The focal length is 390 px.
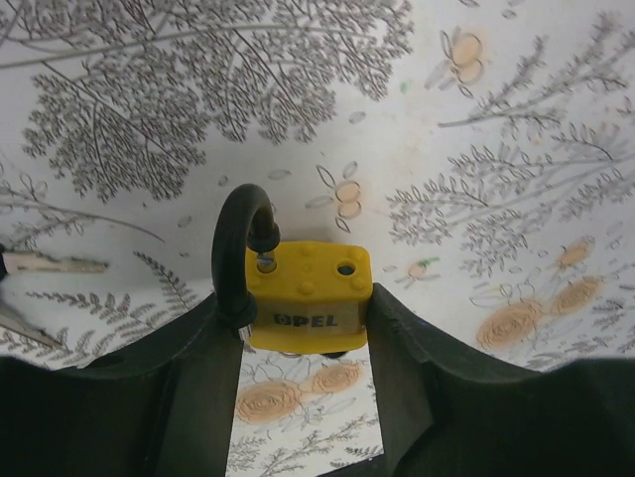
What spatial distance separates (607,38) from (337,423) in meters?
0.236

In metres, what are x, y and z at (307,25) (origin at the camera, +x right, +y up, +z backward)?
(-0.001, 0.062, -0.111)

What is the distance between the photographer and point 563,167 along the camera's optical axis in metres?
0.164

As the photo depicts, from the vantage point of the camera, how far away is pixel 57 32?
0.326 ft

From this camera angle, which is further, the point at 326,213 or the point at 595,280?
the point at 595,280

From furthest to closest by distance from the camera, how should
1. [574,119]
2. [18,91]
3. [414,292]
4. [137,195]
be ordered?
[414,292] → [574,119] → [137,195] → [18,91]

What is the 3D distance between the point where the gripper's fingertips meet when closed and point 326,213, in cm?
3.0

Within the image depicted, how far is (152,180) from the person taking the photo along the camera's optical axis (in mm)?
128

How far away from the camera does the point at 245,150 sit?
0.424 feet

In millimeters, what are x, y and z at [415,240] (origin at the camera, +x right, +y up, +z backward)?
(46, 0, -170)

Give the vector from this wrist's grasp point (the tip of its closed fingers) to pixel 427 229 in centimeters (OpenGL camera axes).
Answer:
(5.2, 2.4, -1.8)

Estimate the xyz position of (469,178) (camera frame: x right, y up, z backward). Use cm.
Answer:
(6.5, 2.6, -15.7)

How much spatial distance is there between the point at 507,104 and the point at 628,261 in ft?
0.472

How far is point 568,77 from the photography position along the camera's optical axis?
14.0 centimetres

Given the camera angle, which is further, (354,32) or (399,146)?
(399,146)

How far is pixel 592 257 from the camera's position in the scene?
206 mm

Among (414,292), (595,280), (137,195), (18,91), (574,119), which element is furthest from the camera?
(595,280)

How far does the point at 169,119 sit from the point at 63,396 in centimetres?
9.4

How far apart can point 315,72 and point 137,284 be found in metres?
0.102

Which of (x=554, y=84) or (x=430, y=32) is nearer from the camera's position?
(x=430, y=32)

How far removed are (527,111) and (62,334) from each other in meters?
0.203

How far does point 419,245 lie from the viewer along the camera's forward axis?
17.3 cm

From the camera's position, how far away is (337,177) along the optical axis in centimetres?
14.3

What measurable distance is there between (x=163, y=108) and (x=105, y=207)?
4.0 centimetres

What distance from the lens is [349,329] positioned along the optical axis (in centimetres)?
13.1

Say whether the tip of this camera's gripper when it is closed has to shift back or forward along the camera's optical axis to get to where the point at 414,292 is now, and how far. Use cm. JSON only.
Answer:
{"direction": "forward", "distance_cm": 4.1}

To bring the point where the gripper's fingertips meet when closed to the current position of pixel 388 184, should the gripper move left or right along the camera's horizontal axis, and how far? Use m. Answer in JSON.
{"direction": "right", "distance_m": 0.032}
